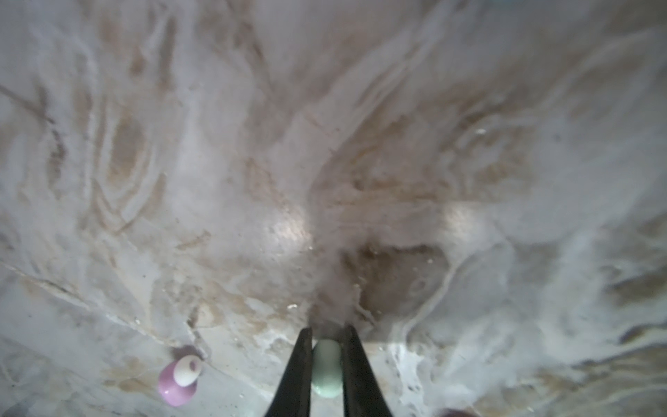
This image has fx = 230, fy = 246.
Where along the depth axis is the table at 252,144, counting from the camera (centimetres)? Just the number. 6.9
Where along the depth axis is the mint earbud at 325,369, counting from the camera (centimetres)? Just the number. 8.6
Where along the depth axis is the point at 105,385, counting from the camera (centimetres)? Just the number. 15.9
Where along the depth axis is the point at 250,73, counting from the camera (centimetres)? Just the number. 6.1
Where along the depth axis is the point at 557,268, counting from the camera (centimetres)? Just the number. 7.0
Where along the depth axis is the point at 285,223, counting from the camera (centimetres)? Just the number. 7.9
